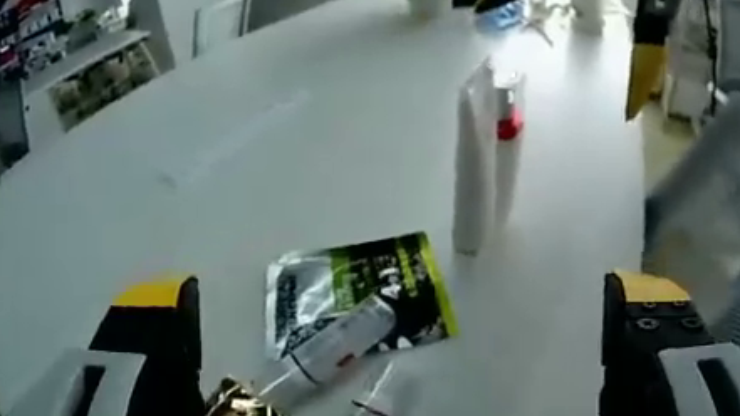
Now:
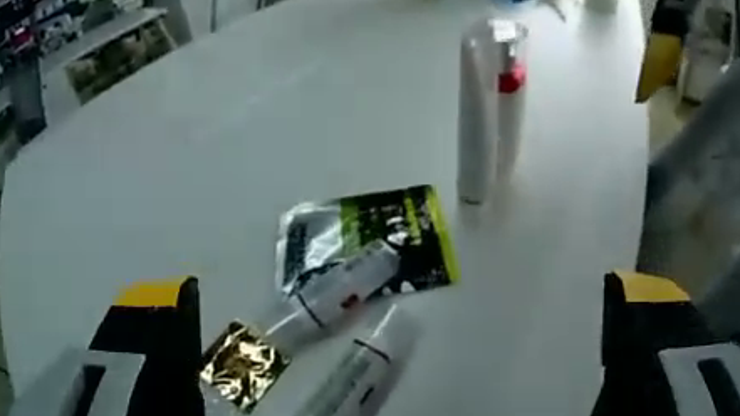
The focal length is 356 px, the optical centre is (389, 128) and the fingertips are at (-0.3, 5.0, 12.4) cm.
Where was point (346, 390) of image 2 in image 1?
out of view
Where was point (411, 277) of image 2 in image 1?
[408, 333]
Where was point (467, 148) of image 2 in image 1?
[463, 196]
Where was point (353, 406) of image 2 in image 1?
out of view
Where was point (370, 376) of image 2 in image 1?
out of view
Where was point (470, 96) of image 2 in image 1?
[468, 143]
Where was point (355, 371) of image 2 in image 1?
out of view
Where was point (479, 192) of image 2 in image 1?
[475, 242]
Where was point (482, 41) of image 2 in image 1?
[481, 86]
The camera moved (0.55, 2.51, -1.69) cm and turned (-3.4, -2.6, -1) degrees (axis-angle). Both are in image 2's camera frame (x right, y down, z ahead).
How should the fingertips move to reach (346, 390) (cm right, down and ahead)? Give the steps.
In image 1: out of view, so can't triangulate
Depth ≈ 18.0 cm
Right of the camera ≈ -2.7 cm
Down from the camera ≈ 16.6 cm
From the fingertips = (right, down, depth) − fingertips = (-2.7, 16.6, 18.0) − (-0.3, 5.0, 12.4) = (-2.4, 11.6, 5.6) cm
Would the fingertips close on that exact spot? no
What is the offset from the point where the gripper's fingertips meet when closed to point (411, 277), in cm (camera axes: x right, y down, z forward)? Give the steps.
In image 1: (408, 333)
Lens distortion: too large to triangulate
Depth ≈ 27.8 cm
Right of the camera ≈ 1.9 cm
Down from the camera ≈ 12.4 cm
From the fingertips = (right, down, depth) − fingertips = (1.9, 12.4, 27.8) − (-0.3, 5.0, 12.4) = (2.2, 7.4, 15.4) cm
Would the fingertips close on that exact spot? no
